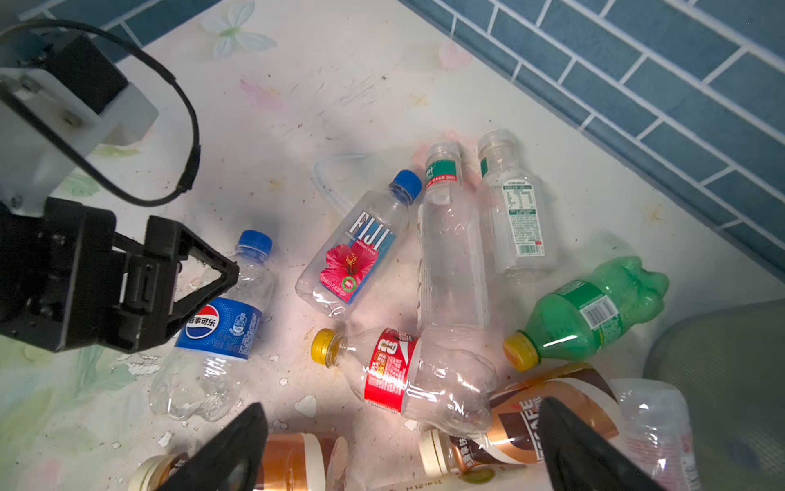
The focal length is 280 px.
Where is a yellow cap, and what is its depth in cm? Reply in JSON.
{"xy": [521, 355], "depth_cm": 24.8}
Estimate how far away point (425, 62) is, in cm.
40.2
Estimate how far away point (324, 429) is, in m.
0.260
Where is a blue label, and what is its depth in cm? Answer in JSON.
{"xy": [219, 331], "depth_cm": 22.6}
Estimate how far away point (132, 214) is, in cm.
31.1
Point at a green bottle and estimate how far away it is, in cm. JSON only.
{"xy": [582, 316], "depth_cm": 24.3}
